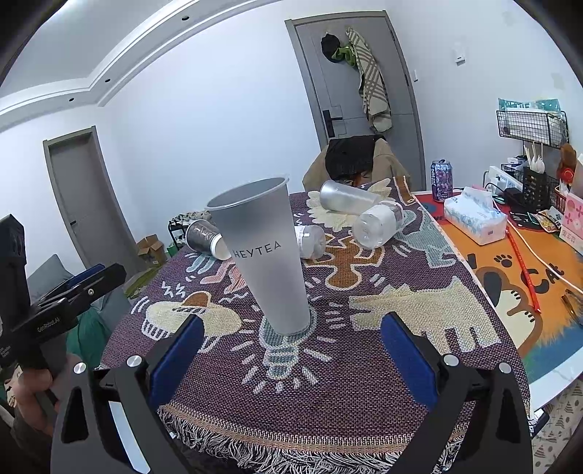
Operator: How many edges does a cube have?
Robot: A cube has twelve edges.
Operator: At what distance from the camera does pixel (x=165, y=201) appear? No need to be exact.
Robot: ~222 cm
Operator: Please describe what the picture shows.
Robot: A gripper is positioned over a table with a patterned, fringed cloth, on which several cups and other containers stand or lie, in a white-walled room with grey doors.
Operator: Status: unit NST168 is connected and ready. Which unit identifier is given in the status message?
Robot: NST168
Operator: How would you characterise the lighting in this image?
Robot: Bright and fairly even.
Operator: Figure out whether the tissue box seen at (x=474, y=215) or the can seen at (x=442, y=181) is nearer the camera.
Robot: the tissue box
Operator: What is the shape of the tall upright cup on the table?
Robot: It is a tapered cylinder that is wider at the top than at the base.
